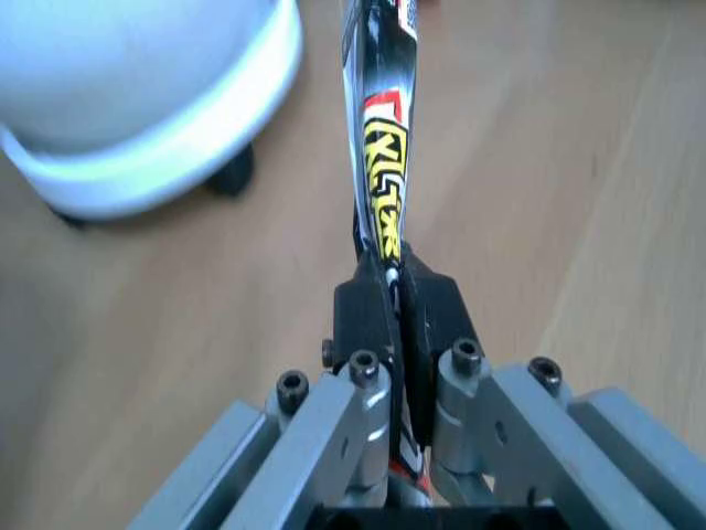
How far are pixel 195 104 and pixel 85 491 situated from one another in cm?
30.9

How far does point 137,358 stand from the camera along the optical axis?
39.0 cm

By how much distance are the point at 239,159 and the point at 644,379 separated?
1.471ft

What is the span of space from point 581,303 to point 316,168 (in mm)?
320

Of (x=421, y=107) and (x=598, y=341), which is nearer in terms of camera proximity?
(x=598, y=341)

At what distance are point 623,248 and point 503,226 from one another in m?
0.111

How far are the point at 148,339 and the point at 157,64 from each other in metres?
0.219

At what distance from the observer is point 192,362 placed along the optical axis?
37.5 cm

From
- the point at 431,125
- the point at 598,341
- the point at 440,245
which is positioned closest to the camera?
the point at 598,341

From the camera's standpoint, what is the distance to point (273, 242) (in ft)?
1.403

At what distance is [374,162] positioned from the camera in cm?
13.2

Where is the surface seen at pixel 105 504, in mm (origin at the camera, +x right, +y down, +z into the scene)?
(-227, 162, 327)

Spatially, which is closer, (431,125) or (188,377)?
(188,377)

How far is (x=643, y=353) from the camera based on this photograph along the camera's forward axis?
30.2cm

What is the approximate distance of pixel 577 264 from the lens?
348 millimetres

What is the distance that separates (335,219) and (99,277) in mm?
310

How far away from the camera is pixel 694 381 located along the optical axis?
0.287 m

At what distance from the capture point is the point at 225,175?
0.447m

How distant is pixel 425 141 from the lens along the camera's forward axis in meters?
0.456

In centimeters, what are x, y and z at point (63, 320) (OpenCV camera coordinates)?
(-35.3, 4.6, 43.3)

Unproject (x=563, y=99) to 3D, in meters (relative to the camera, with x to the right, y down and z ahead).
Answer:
(0.268, -0.161, 0.445)

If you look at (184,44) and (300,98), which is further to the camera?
(300,98)

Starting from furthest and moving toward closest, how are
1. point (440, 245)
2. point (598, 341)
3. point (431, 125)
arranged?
point (431, 125), point (440, 245), point (598, 341)
